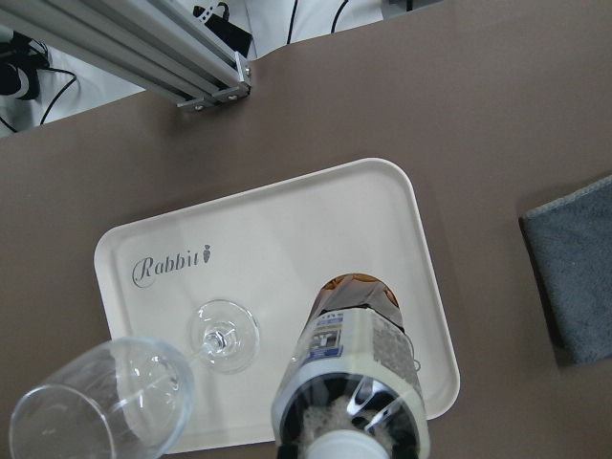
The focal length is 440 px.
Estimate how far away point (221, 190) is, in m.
0.41
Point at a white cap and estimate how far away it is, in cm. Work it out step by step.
Location: (338, 444)
Edge pixels: (311, 444), (379, 444)
Size in pixels = 379 - 311 = 68 px
True size ≈ 1.7 cm
Depth = focal length * true size / size in pixels = 440 * 1.7 / 68 = 11.0 cm
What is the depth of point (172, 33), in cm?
26.8
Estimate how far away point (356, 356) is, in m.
0.13
